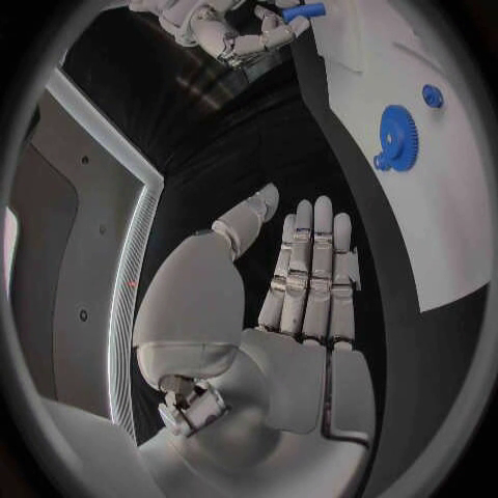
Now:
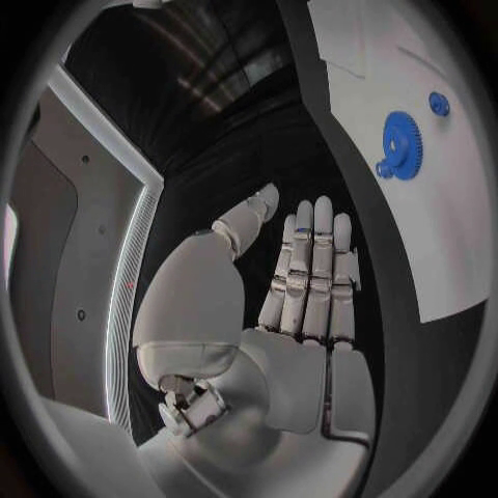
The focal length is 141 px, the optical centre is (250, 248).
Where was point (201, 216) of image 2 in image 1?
[201, 215]
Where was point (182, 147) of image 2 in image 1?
[181, 146]
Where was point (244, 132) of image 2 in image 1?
[243, 130]
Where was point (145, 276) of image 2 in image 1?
[146, 276]
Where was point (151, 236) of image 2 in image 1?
[152, 235]
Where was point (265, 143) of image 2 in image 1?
[264, 141]
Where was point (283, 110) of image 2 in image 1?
[282, 107]
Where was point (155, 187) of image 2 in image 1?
[155, 186]
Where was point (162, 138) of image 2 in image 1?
[161, 138]
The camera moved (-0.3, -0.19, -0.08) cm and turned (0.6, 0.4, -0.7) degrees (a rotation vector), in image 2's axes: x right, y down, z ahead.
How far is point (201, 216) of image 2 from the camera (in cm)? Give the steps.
Same point in image 1: (201, 215)
Lens distortion: too large to triangulate
Estimated depth ≈ 84.7 cm
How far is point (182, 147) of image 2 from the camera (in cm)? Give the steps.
Same point in image 1: (181, 146)
Lens distortion: too large to triangulate
Estimated depth ≈ 118.0 cm
